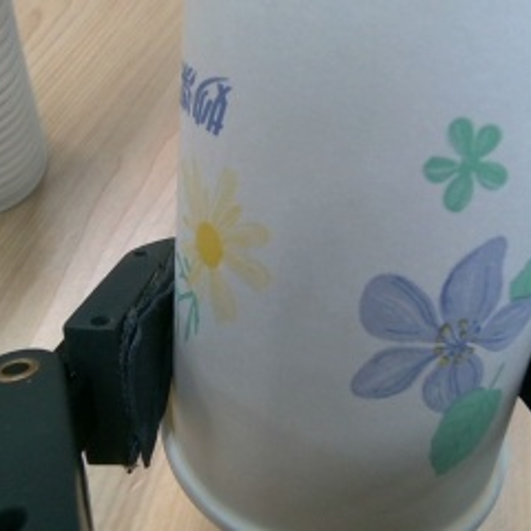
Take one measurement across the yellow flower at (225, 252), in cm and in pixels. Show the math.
Actual size ≈ 2.0 cm
Endpoints: (225, 171), (225, 319)
Size in pixels = 319 - 171 = 148 px
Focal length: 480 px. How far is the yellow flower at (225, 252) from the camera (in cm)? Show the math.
Distance from the camera = focal length · actual size / size in pixels = 480 · 2.0 / 148 = 6.5 cm
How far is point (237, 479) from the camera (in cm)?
7.5
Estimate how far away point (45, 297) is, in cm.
20.2
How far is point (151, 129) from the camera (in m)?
0.27
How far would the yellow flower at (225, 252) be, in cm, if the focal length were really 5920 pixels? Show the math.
Distance from the camera = focal length · actual size / size in pixels = 5920 · 2.0 / 148 = 80.0 cm
